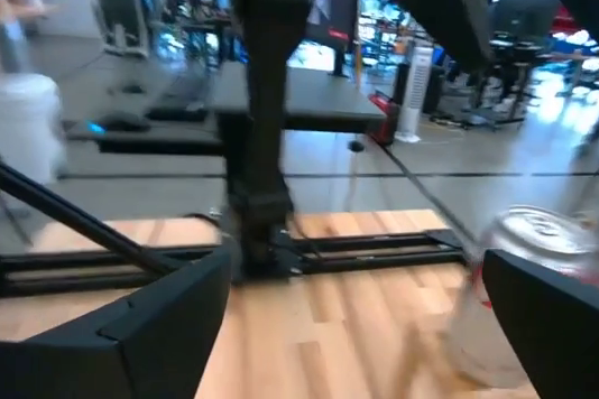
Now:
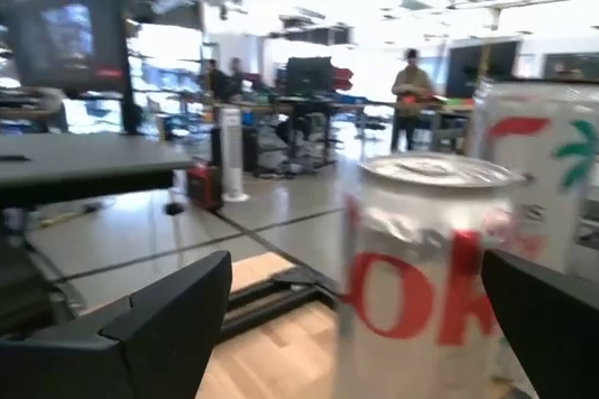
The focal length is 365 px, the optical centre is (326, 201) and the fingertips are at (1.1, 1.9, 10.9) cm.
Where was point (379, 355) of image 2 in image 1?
[480, 318]
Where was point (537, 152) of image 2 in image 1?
out of view
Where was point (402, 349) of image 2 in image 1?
[491, 319]
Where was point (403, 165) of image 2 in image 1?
[528, 221]
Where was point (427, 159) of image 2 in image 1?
[547, 221]
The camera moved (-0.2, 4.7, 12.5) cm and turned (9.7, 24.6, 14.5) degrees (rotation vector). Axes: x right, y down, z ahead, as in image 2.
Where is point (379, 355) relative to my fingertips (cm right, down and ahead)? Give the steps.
In image 1: (480, 318)
Lens distortion: small, but the shift is too small to rely on once the turn is undone
Depth ~ 13.5 cm
Right of the camera = (x - centre x) * depth / focal length = (379 - 326) * 13.5 / 365 = 2.0 cm
Down from the camera = (y - centre y) * depth / focal length = (355 - 201) * 13.5 / 365 = 5.7 cm
Offset = (right, down, depth) - fingertips = (2.0, 5.7, 13.5) - (1.1, 1.9, 10.9) = (0.9, 3.8, 2.6) cm
Would closing now pinch that exact spot? no
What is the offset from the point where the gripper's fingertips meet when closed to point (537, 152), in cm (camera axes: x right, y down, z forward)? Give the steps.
In image 1: out of view, so can't triangulate
Depth ~ 16.0 cm
Right of the camera = (x - centre x) * depth / focal length = (537 - 326) * 16.0 / 365 = 9.2 cm
Down from the camera = (y - centre y) * depth / focal length = (152 - 201) * 16.0 / 365 = -2.1 cm
Offset = (right, down, depth) - fingertips = (9.2, -2.1, 16.0) - (1.1, 1.9, 10.9) = (8.1, -4.0, 5.1) cm
Would closing now pinch that exact spot? no
